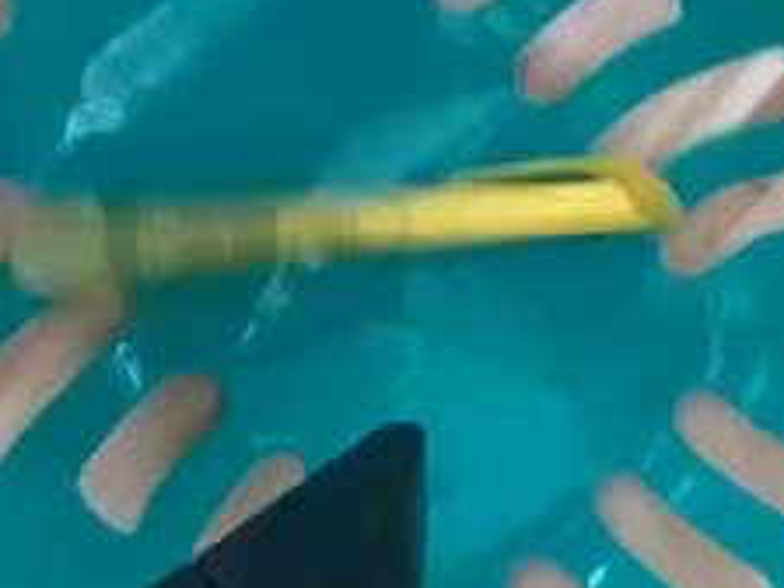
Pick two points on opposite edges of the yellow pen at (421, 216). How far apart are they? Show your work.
Actual span ≈ 13.8 cm
Edge pixels: (8, 248), (674, 198)
Apparent span = √((674 − 8)² + (248 − 198)²) = 668 px
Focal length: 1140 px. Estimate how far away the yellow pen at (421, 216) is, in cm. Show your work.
Distance from the camera = focal length × actual span / apparent span = 1140 × 13.8 / 668 = 23.6 cm
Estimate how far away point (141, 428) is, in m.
0.231
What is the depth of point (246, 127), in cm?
23.2
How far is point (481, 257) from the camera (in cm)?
24.9
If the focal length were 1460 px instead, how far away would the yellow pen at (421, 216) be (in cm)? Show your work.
Distance from the camera = focal length × actual span / apparent span = 1460 × 13.8 / 668 = 30.2 cm
